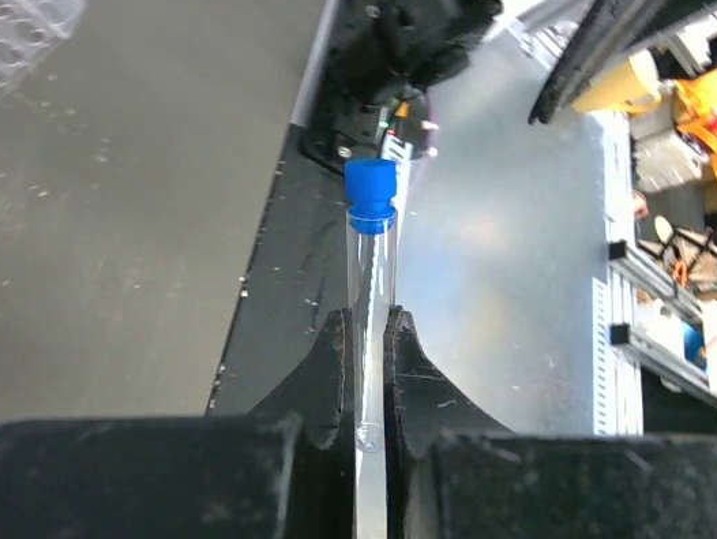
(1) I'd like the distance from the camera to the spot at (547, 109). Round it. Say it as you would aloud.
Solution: five inches
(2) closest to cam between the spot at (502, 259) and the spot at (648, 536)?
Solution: the spot at (648, 536)
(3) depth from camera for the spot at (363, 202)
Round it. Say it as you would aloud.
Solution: five inches
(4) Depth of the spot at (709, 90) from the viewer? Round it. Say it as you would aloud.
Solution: one hundred two inches
